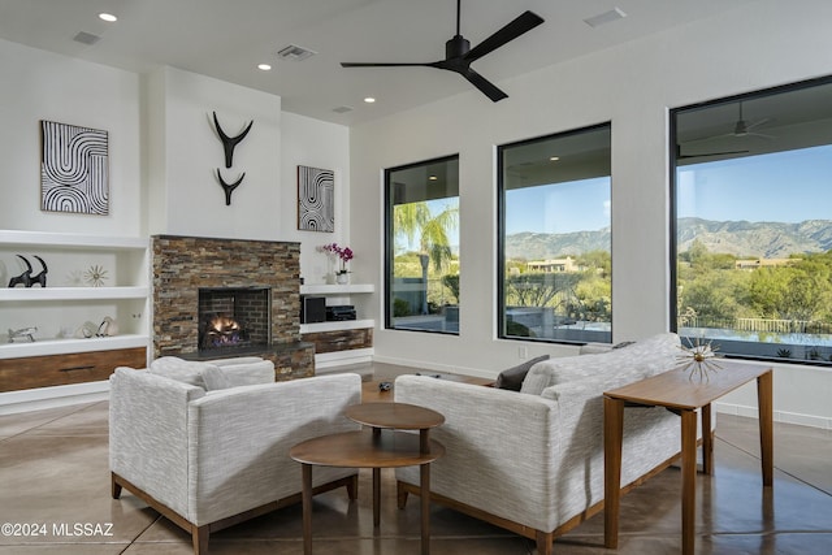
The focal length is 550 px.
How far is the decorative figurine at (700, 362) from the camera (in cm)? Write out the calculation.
Edge pixels: (698, 338), (698, 381)
Physical size ≈ 23.1 cm
Apparent size = 381 − 338 = 43 px
Distance = focal length × physical size / apparent size = 550 × 23.1 / 43 = 295.5 cm
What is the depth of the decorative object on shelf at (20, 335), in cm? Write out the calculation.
Edge pixels: (7, 334), (36, 332)
Physical size ≈ 26.8 cm
Apparent size = √((36 − 7)² + (334 − 332)²) = 29 px
Distance = focal length × physical size / apparent size = 550 × 26.8 / 29 = 508.3 cm
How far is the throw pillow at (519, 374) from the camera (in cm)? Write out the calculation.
Edge pixels: (496, 379), (549, 358)
Physical size ≈ 27.8 cm
Apparent size = √((549 − 496)² + (379 − 358)²) = 57 px
Distance = focal length × physical size / apparent size = 550 × 27.8 / 57 = 268.2 cm
